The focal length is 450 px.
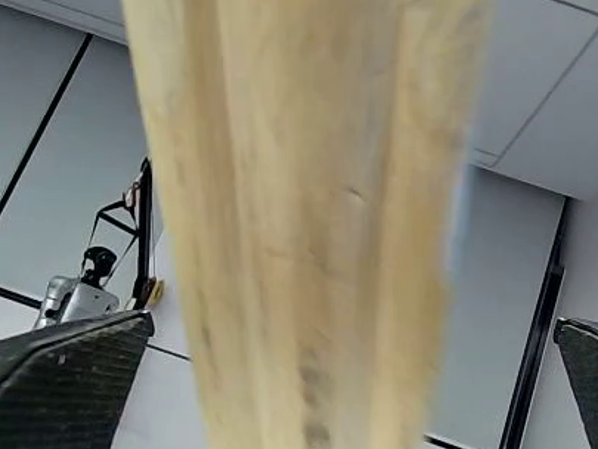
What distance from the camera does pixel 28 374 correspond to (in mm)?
66

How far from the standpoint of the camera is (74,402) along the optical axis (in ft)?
0.246

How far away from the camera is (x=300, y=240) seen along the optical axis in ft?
0.265

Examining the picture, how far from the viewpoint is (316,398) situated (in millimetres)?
85

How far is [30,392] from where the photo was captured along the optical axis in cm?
6.6

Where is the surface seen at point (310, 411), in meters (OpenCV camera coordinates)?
(0.002, 0.037, 0.086)

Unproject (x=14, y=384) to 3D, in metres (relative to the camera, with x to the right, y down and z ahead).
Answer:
(-0.038, 0.022, 0.064)

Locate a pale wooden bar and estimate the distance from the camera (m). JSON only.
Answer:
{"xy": [307, 226], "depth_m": 0.080}

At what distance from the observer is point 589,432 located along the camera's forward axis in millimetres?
74

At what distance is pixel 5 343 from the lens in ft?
0.239

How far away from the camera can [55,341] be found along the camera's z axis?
0.073 metres
